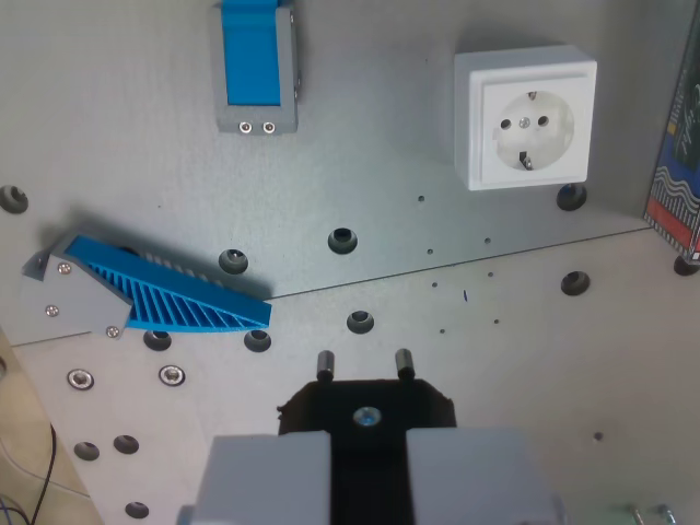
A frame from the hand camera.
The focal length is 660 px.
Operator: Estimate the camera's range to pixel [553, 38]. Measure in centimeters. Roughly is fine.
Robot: Roughly 36 centimeters.
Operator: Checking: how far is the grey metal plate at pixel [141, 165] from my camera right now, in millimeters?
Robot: Roughly 390 millimeters.
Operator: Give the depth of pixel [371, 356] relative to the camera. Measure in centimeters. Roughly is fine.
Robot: Roughly 46 centimeters.
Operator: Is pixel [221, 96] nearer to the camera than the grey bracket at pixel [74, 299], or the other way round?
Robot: Pixel [221, 96].
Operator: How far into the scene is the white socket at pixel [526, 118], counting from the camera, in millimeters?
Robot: Roughly 345 millimeters.
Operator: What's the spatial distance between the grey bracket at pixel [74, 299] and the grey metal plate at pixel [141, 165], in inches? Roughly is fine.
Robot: Roughly 3 inches.
